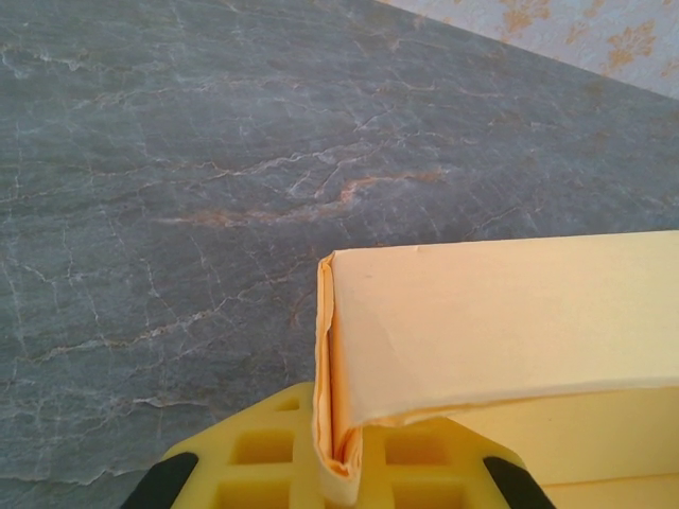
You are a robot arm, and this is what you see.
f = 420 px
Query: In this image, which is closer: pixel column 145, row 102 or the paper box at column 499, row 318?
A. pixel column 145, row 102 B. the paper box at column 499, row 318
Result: B
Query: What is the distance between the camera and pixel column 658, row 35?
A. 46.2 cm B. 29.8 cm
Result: A
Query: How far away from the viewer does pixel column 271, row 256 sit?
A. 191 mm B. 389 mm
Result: A
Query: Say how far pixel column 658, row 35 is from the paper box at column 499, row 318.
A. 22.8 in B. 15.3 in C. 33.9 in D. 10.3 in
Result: A
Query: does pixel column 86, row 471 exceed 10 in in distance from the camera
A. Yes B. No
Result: B
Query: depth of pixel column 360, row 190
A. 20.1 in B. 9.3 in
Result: B
